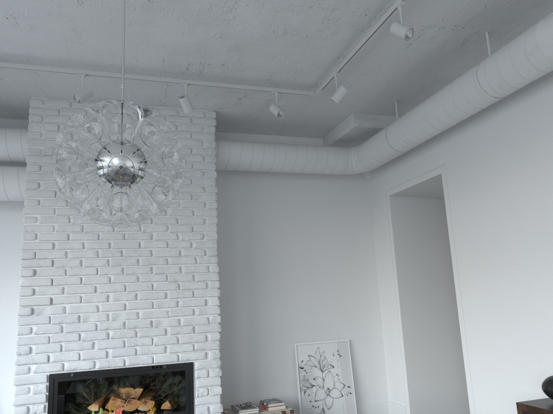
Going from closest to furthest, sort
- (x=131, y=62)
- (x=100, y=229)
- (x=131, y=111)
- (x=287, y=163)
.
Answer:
(x=131, y=111) < (x=131, y=62) < (x=100, y=229) < (x=287, y=163)

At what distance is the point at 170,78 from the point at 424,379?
12.9 feet

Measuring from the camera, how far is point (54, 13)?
310 centimetres

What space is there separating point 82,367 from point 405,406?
323 centimetres

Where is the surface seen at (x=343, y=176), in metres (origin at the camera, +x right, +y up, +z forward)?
(0.80, 0.36, 5.72)

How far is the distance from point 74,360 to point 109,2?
2789 mm

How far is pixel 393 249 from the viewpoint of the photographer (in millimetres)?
5277

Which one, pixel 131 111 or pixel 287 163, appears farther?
pixel 287 163

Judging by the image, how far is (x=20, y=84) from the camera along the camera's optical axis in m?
4.02

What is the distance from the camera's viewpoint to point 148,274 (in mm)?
4258

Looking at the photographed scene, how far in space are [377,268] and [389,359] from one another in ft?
3.33

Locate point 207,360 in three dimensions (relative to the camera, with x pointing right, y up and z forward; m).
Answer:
(-0.62, -1.37, 4.26)

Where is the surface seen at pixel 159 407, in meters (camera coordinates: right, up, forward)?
(-1.00, -1.70, 4.07)

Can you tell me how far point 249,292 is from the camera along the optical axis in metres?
5.09

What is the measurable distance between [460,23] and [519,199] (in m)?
1.37

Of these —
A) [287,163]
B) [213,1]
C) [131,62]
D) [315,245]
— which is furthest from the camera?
[315,245]

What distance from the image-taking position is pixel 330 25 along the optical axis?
133 inches

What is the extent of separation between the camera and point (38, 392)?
12.5ft

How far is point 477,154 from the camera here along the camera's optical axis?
13.3 ft

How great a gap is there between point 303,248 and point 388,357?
1.54 metres

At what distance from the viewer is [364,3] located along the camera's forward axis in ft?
10.3

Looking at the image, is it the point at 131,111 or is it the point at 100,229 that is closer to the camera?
the point at 131,111
